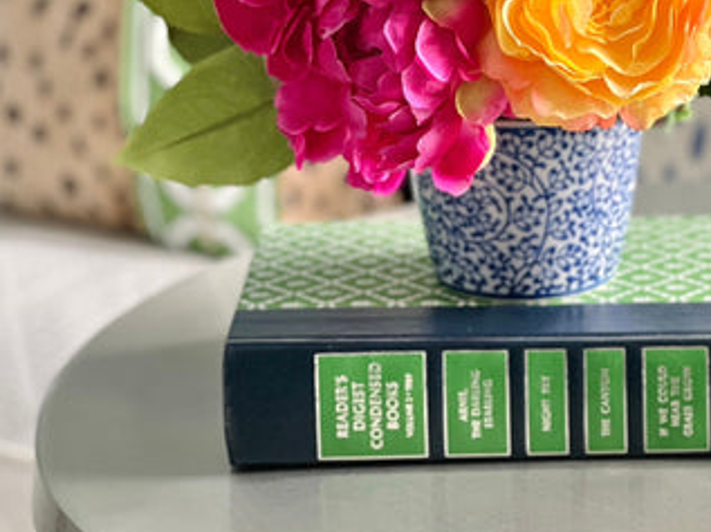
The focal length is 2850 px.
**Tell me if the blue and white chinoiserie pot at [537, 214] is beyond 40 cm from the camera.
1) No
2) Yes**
2

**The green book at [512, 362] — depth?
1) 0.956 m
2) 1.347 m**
1

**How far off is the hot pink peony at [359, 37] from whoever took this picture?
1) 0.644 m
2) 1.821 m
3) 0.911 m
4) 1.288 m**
3

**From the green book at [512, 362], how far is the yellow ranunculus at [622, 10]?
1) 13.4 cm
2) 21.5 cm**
1

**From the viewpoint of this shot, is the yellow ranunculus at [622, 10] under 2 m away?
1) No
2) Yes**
2

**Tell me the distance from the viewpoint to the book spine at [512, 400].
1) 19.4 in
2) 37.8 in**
2

